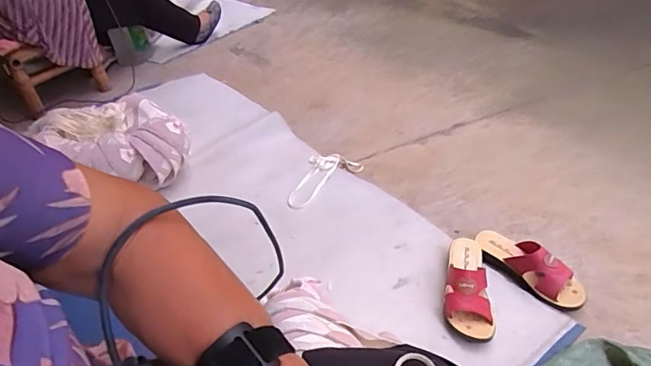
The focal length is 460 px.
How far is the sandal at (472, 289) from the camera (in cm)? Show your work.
Endpoints: (459, 237), (477, 340)
Physical span ≈ 20.3 cm
Span in the image = √((477 − 459)² + (340 − 237)²) = 105 px
Distance from the camera = focal length × physical span ÷ span in the image = 460 × 20.3 ÷ 105 = 88.9 cm
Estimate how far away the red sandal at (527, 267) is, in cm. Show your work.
Endpoints: (481, 230), (584, 304)
Physical span ≈ 25.5 cm
Span in the image = √((584 − 481)² + (304 − 230)²) = 127 px
Distance from the camera = focal length × physical span ÷ span in the image = 460 × 25.5 ÷ 127 = 92.4 cm
